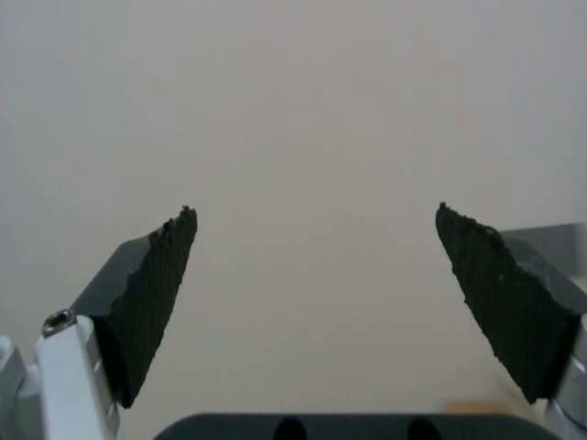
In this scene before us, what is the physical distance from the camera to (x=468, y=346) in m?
0.716

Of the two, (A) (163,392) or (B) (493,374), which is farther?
(A) (163,392)

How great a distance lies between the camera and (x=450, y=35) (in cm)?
73.4

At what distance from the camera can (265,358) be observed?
2.745 ft

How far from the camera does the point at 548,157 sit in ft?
2.244

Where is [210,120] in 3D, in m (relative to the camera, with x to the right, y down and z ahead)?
(-0.250, -0.225, 0.882)

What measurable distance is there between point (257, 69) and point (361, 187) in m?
0.390

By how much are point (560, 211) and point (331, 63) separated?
0.602 metres

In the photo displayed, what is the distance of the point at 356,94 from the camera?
78.7cm

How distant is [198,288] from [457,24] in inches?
34.43

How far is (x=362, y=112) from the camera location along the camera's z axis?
0.783 metres

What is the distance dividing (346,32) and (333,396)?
72.8 cm

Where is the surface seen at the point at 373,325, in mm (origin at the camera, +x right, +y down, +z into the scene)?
(202, 203, 770)

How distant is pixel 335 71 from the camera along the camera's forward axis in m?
0.799

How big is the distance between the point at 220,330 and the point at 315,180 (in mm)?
427

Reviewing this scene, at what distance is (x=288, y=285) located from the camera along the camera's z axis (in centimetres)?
82.3

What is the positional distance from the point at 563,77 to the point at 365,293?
0.586 m

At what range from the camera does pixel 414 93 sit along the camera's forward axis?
2.472 feet

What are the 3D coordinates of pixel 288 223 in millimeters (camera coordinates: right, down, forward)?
(-17, 5, 826)

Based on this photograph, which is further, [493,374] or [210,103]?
[210,103]

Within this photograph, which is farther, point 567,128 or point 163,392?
point 163,392
